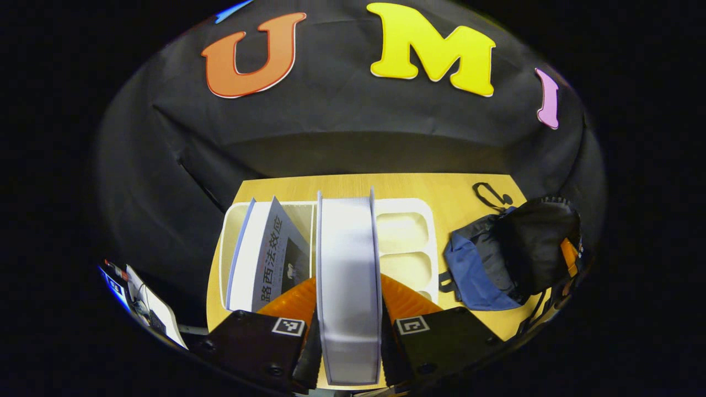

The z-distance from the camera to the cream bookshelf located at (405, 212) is 9.8 in.
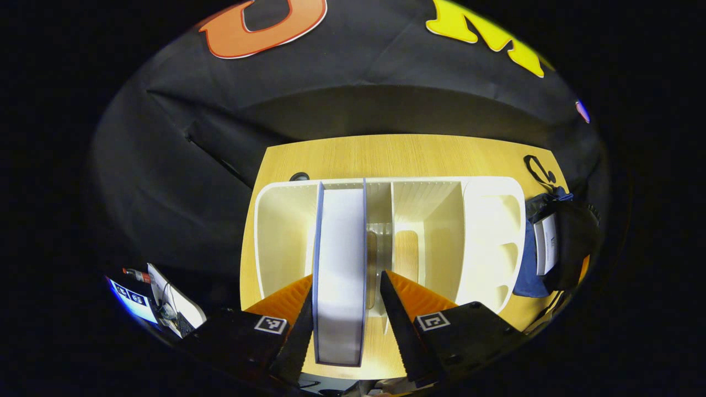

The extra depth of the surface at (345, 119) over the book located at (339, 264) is 10.0 in.
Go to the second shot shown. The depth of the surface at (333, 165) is 15.6 in.
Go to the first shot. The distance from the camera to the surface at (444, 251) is 14.8 in.
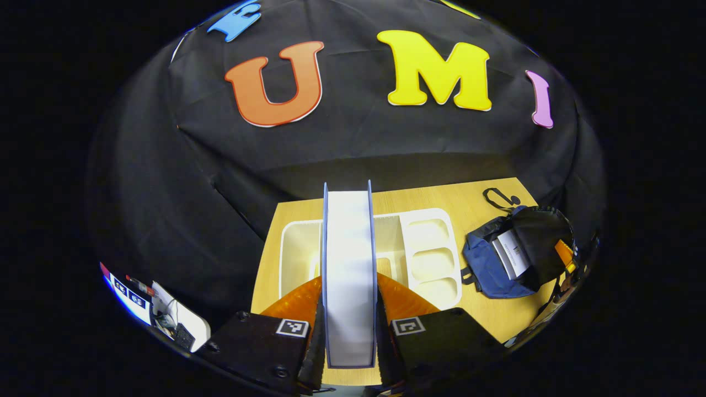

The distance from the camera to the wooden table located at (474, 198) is 21.1 in.
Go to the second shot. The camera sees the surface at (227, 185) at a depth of 21.2 in.
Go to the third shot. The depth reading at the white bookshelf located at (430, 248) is 10.8 in.
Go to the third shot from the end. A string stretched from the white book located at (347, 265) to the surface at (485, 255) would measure 15.8 in.
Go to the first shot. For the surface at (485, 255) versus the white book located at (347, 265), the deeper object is the surface at (485, 255).
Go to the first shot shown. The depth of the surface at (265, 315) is 2.5 in.
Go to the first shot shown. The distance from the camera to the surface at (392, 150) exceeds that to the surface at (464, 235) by 3.9 in.
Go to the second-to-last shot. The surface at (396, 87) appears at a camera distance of 10.8 in.
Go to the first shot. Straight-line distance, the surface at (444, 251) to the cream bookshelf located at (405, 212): 9.3 in.
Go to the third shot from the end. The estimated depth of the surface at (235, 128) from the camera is 14.1 in.
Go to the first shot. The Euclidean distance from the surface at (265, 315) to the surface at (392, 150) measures 19.0 in.
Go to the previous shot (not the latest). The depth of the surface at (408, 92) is 11.1 in.
